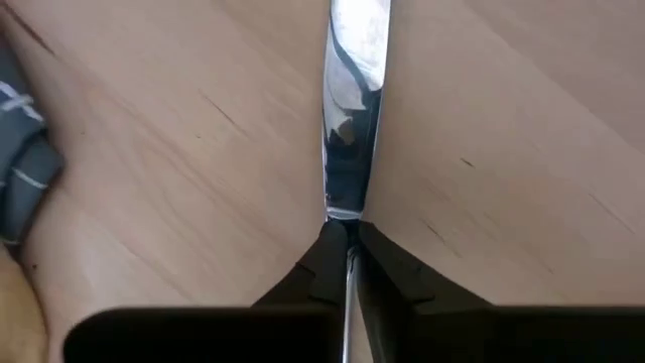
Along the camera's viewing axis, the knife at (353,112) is ten centimetres out.
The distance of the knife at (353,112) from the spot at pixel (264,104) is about three centimetres.
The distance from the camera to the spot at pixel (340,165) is ten centimetres.
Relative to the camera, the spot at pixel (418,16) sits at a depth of ten centimetres.
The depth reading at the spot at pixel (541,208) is ten centimetres.
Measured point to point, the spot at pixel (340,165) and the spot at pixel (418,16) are five centimetres apart.
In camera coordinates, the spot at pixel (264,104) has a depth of eleven centimetres.
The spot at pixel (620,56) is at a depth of nine centimetres.
